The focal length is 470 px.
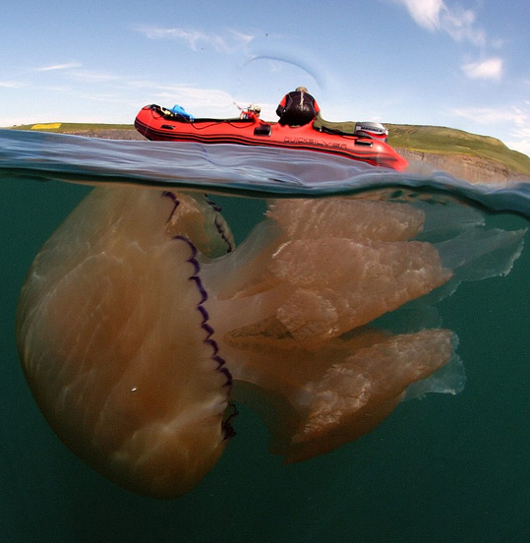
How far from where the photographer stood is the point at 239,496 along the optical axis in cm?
395

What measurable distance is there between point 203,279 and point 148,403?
65 centimetres

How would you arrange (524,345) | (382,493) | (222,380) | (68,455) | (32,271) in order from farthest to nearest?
(524,345)
(382,493)
(68,455)
(32,271)
(222,380)

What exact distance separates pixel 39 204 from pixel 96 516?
662 cm

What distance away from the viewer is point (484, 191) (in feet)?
14.0

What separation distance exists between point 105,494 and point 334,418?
1.98 m

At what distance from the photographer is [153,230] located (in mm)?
2447

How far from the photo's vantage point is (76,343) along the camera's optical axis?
232 cm

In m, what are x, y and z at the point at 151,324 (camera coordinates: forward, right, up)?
(2.29, -0.55, -0.25)

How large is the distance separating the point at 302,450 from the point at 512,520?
14.1 ft

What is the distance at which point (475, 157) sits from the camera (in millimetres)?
4935

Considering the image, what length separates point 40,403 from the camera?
2.60 metres

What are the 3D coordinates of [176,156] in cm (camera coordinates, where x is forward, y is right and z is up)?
(494, -93, 121)

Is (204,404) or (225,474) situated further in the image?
(225,474)

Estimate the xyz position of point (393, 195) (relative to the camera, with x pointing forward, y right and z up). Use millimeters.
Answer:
(4234, 1160, 687)

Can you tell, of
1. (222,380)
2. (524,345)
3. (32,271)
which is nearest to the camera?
(222,380)

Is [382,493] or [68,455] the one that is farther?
[382,493]

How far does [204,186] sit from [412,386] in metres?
2.63

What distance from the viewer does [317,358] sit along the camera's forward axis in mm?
2493

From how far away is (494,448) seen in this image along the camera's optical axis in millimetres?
6064

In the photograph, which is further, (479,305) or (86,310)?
(479,305)

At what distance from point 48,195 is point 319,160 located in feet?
14.9

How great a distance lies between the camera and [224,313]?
235 cm
